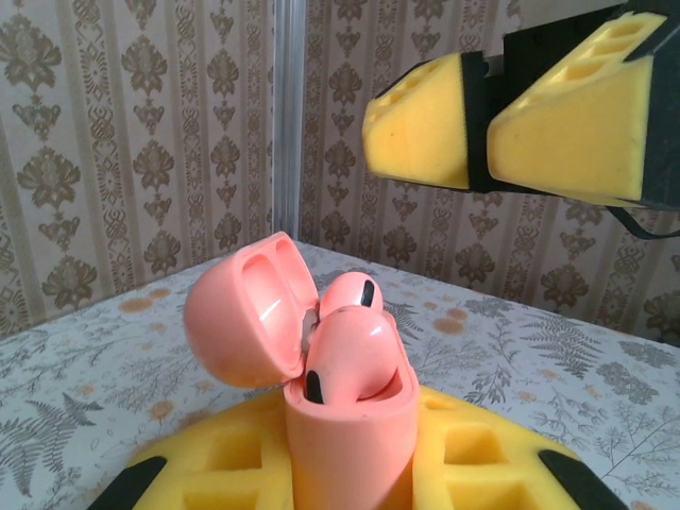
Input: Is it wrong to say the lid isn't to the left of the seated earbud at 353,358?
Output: Yes
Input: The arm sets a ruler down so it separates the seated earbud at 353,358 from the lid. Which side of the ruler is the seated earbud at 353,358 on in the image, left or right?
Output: Right
